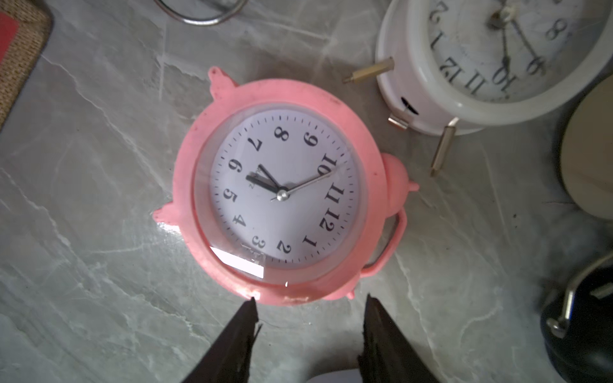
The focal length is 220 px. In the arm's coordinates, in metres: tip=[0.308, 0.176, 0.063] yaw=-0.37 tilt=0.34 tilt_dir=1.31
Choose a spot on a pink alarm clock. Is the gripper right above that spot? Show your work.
Pink alarm clock: pixel (288, 189)
Where the gripper would land: (307, 294)
Error right in the picture ≈ -0.011 m
Error up in the picture ≈ 0.048 m
Picture right, in the arm's axes = (cos(yaw), sin(yaw)) = (cos(-0.37), sin(-0.37)) = (0.932, -0.362)
Picture up, in the arm's axes = (-sin(yaw), cos(yaw)) = (0.362, 0.932)
Move = error right × picture right + error up × picture up = -0.011 × (0.932, -0.362) + 0.048 × (0.362, 0.932) = (0.007, 0.049) m
Goal = tip + move = (0.308, 0.176) + (0.007, 0.049) = (0.315, 0.225) m
Distance to move = √(0.007² + 0.049²) = 0.049 m
Lined up (within 0.02 m)? 0.049 ≥ 0.02, so no
